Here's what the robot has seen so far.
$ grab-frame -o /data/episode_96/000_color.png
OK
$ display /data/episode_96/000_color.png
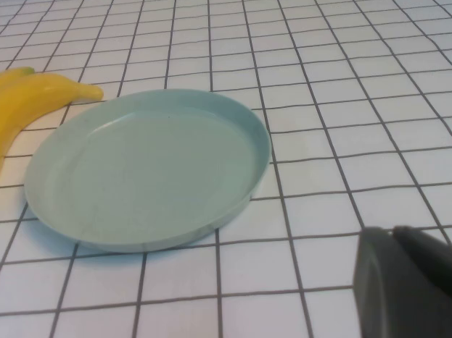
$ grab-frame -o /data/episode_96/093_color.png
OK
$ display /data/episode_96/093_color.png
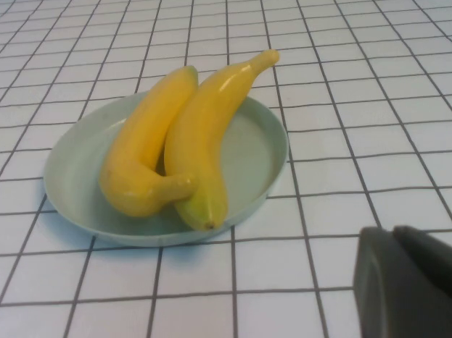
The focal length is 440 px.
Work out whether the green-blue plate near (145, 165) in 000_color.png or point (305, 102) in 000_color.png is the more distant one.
point (305, 102) in 000_color.png
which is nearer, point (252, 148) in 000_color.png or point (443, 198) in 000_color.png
point (443, 198) in 000_color.png
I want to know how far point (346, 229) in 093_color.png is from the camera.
about 30 centimetres
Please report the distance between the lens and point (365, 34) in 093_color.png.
about 51 centimetres
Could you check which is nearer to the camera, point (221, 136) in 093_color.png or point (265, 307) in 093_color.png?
point (265, 307) in 093_color.png
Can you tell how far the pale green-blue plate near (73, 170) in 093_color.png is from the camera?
about 36 centimetres
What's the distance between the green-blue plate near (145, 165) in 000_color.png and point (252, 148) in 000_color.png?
about 9 centimetres
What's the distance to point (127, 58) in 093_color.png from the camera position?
about 52 centimetres
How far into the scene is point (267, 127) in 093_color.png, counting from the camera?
about 38 centimetres
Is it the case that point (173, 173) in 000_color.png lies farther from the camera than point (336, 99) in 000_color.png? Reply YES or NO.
NO
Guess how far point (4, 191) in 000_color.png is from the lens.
about 36 centimetres
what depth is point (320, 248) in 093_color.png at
about 29 centimetres
